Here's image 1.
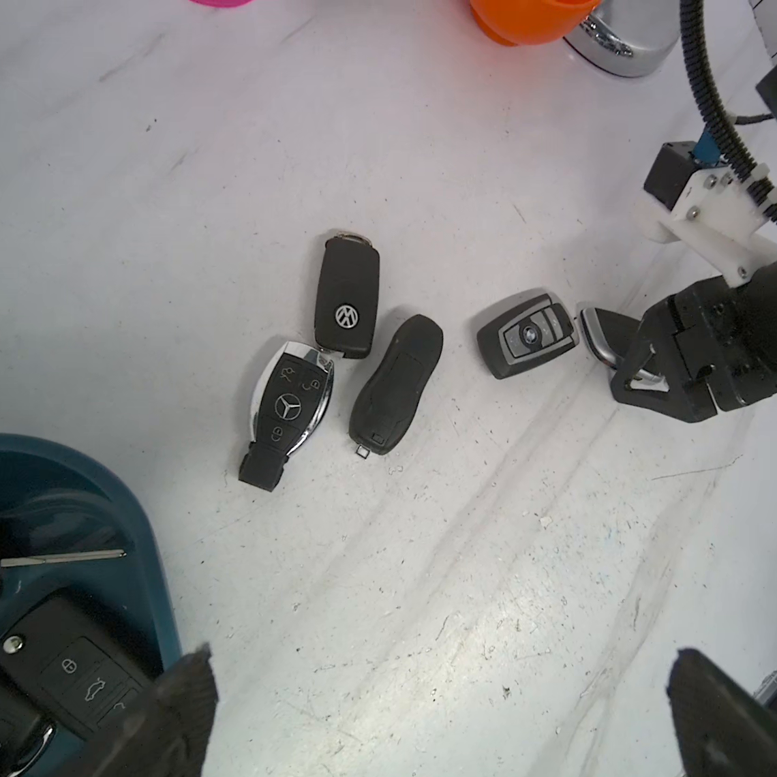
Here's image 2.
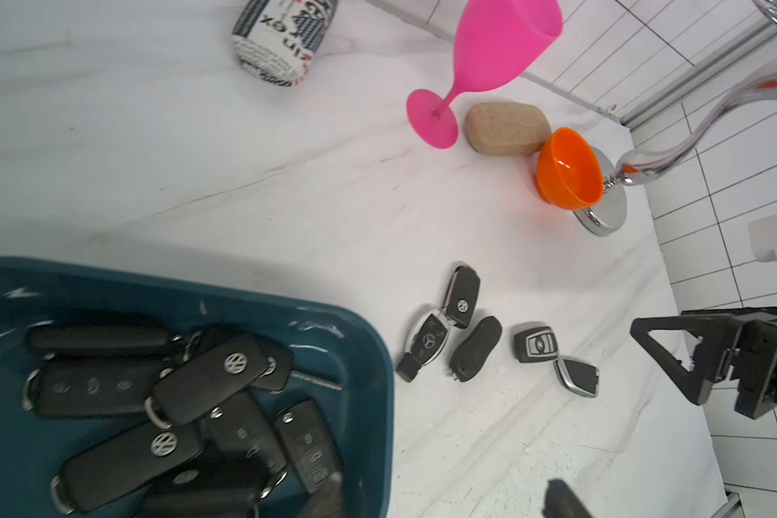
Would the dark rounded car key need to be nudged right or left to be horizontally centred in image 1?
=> Left
